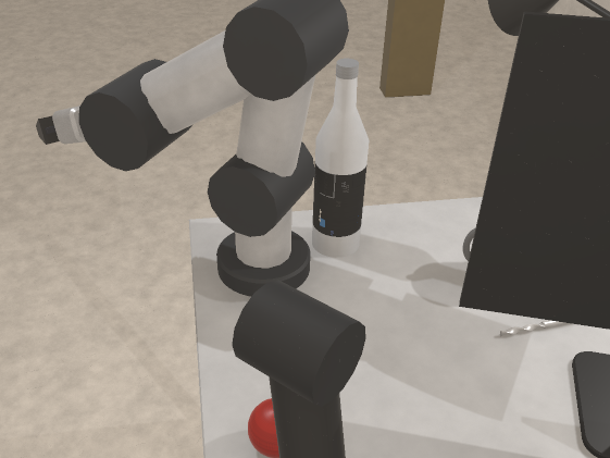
How far from the camera would you say the bottle at 340,170 is?
=> 98.6 centimeters
the surface at 542,404 vs the surface at 565,1, which is further away
=> The surface at 565,1
Is it the surface at 40,234 or the surface at 320,214 that's closer to the camera?
=> The surface at 320,214
Estimate the distance between the camera and the surface at 274,195.
=> 89.0 centimeters
In the actual world, the bottle at 340,170 is how far from the surface at 274,195?
=> 13.7 centimeters
Is the surface at 339,219 nearer the camera than the surface at 568,84, or is it the reverse?
=> The surface at 568,84
Compute the norm of the vector from the surface at 339,219 to the surface at 568,84.
=> 45.8 centimeters
